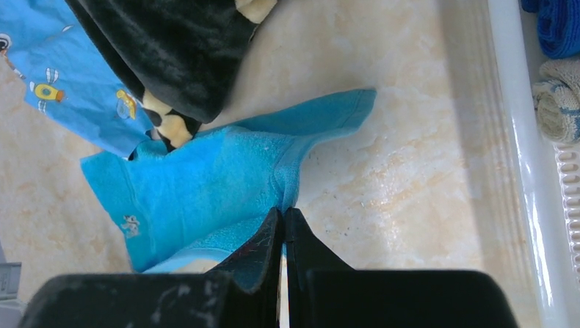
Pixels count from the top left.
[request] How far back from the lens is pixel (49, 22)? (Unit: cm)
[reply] around 47.8 cm
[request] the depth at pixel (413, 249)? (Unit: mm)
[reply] around 315 mm
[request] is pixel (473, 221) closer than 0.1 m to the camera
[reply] no
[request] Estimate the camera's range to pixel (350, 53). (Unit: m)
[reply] around 0.317 m
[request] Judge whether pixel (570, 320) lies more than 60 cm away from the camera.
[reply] no
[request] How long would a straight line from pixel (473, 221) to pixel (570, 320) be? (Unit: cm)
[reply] around 11.2 cm
